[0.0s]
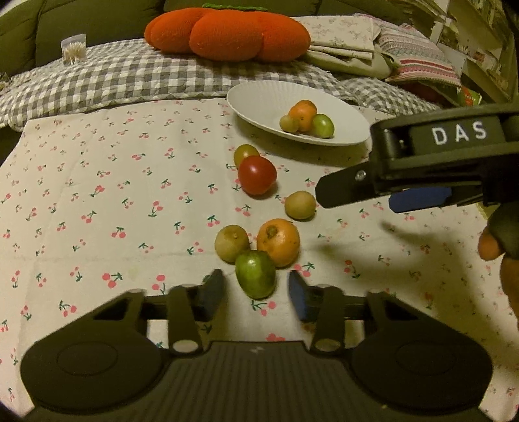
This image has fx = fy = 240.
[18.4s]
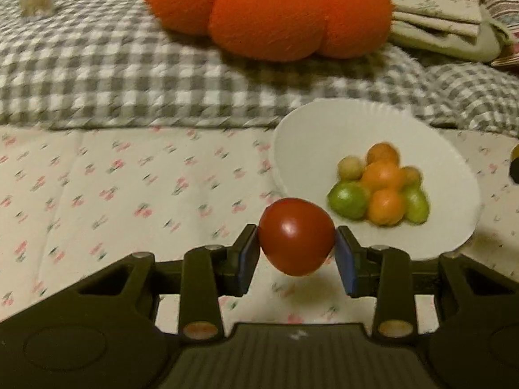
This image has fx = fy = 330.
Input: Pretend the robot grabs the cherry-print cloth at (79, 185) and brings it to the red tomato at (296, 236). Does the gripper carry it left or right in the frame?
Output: right
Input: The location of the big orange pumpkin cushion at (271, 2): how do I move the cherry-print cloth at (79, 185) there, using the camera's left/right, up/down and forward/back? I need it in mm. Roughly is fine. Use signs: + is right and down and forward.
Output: [177, -188, 57]
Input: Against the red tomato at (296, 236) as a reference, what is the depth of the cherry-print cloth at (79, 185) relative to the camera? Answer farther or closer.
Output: farther
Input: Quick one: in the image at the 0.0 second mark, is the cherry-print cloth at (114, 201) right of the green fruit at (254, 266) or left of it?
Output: left
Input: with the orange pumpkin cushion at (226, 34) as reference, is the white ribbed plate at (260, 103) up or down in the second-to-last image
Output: down
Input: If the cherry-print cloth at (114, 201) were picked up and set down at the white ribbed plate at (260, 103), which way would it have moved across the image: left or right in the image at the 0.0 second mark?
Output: right
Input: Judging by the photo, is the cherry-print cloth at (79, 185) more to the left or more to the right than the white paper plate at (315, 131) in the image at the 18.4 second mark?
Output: left
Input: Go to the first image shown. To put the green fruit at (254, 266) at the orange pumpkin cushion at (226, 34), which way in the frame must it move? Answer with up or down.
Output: up
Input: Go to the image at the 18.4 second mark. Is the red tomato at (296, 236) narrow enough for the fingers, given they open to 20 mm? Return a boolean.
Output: False
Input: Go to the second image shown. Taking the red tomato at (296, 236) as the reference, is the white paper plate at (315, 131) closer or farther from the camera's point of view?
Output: farther
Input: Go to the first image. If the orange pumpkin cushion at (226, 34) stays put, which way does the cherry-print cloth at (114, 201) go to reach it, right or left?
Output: right
